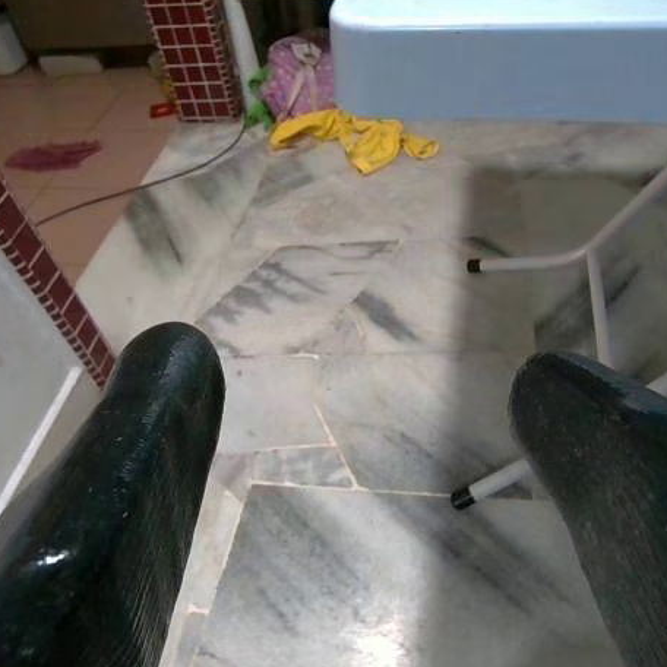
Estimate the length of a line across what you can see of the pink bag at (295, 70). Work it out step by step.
Real span ≈ 19.8 cm
Edges: (291, 37), (302, 114)
Apparent span = √((302 − 291)² + (114 − 37)²) = 78 px
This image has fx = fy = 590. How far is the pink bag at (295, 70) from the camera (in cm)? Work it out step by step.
Distance from the camera = focal length × real span / apparent span = 590 × 19.8 / 78 = 149.8 cm
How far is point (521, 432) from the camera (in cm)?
10.5
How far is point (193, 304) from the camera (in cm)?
116.1
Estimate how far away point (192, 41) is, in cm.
143.1
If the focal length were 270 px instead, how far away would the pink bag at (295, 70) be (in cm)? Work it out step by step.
Distance from the camera = focal length × real span / apparent span = 270 × 19.8 / 78 = 68.5 cm
